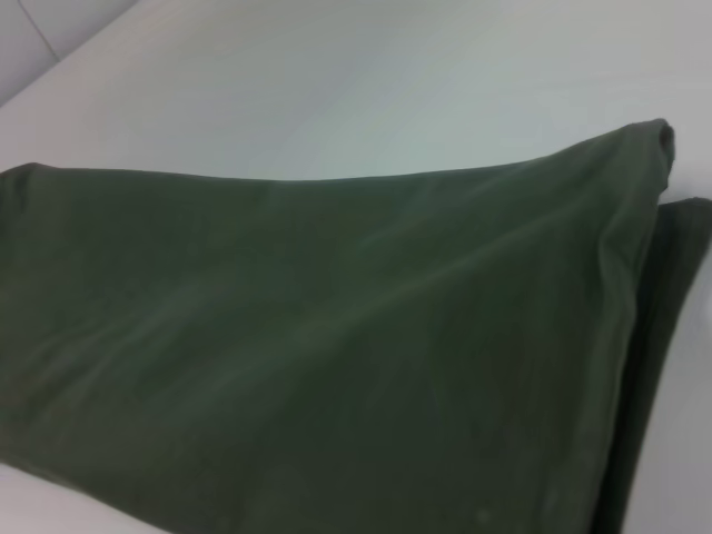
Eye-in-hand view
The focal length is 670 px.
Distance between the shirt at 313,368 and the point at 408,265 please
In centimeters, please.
roughly 7.2 cm
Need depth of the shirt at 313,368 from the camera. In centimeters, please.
That's 29.2 cm.
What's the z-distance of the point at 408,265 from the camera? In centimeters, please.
Maybe 32.7 cm.
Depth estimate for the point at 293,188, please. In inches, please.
16.8 in or so.
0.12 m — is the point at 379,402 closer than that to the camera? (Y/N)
N
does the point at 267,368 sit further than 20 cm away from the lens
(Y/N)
Y
